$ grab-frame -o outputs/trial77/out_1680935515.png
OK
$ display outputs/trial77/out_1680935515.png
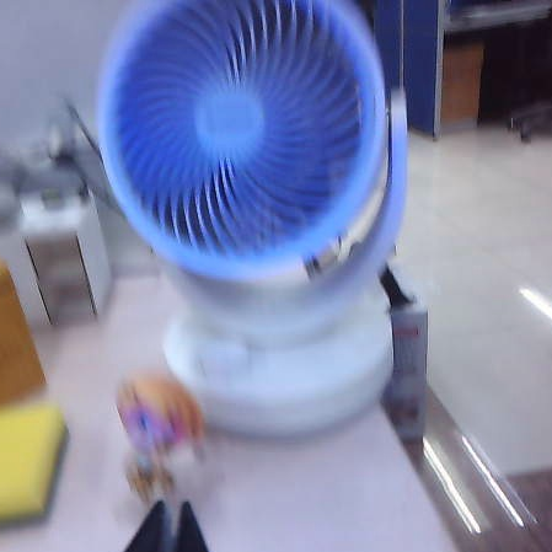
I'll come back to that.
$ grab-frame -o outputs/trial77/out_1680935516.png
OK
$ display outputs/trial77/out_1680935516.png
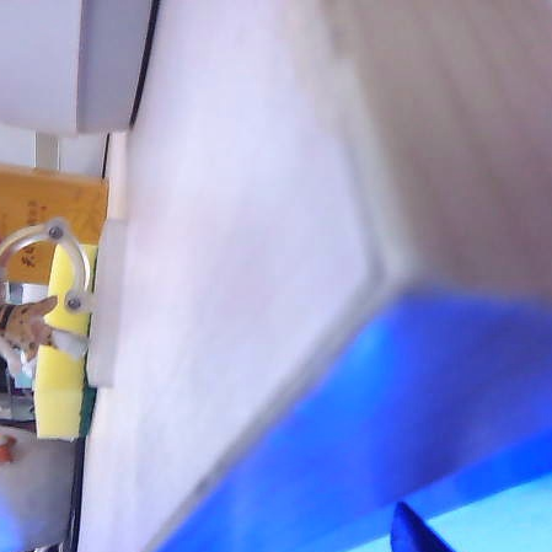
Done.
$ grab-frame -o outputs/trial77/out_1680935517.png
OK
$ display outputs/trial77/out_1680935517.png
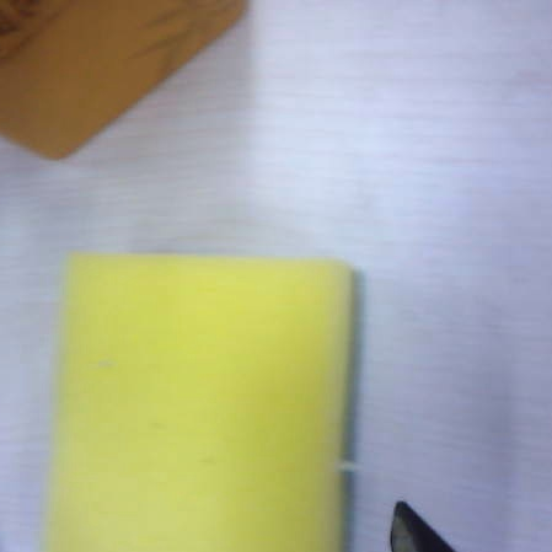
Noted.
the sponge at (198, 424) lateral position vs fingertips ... 0.3 centimetres to the right.
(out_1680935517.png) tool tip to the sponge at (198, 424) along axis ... 2.6 centimetres.
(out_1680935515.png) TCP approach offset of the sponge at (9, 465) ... 22.3 centimetres.
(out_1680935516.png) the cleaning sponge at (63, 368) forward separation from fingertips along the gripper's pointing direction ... 17.2 centimetres.
